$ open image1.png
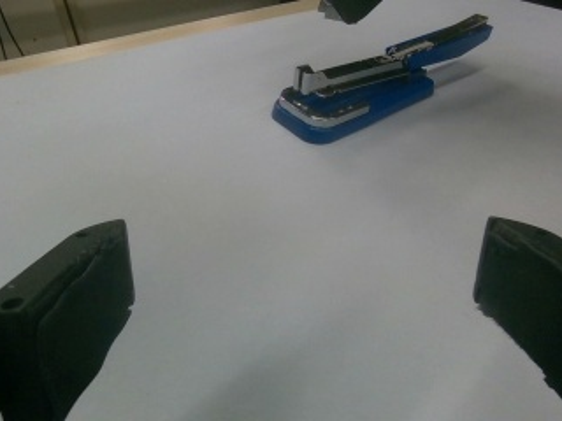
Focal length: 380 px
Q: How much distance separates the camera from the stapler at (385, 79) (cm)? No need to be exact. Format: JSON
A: {"answer_cm": 29}
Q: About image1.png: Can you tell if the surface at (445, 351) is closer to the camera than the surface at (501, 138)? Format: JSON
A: {"answer": true}
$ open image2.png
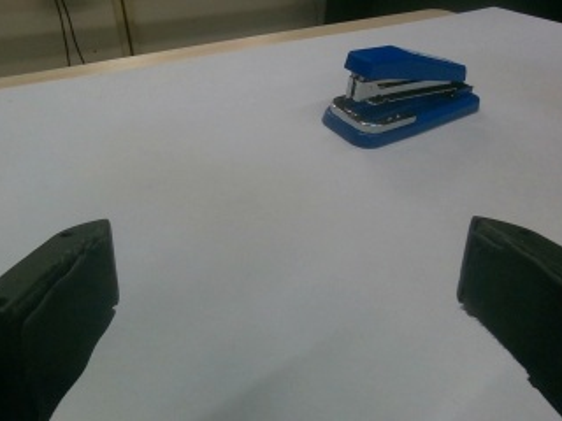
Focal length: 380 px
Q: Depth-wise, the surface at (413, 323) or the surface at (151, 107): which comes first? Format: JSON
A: {"answer": "surface at (413, 323)"}
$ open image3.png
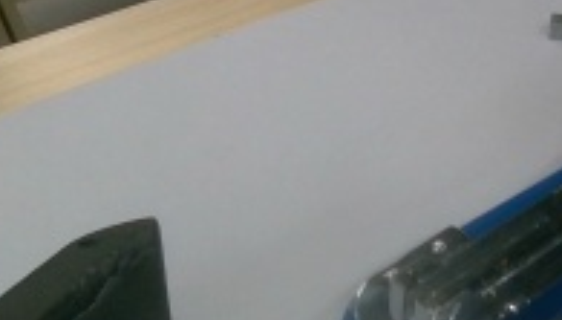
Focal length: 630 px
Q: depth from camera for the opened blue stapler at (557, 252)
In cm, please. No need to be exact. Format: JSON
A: {"answer_cm": 16}
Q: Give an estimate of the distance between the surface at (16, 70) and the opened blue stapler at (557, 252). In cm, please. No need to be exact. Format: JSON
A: {"answer_cm": 29}
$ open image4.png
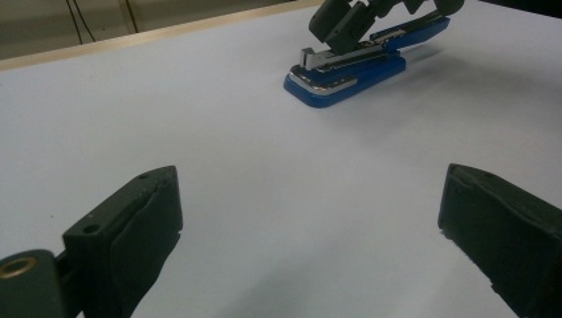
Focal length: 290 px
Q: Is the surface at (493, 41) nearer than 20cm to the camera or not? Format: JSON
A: {"answer": false}
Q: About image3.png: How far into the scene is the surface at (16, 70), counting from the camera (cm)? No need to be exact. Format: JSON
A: {"answer_cm": 35}
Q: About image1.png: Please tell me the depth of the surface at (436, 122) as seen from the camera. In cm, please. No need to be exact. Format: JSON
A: {"answer_cm": 29}
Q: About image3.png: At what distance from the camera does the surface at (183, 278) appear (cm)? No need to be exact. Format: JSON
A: {"answer_cm": 20}
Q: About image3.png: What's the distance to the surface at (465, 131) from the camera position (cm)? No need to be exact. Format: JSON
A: {"answer_cm": 25}
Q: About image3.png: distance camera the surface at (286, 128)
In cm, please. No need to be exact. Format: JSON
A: {"answer_cm": 26}
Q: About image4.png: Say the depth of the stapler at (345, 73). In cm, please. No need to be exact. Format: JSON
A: {"answer_cm": 27}
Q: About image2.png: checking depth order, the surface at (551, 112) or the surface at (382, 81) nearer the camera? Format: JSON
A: {"answer": "surface at (382, 81)"}
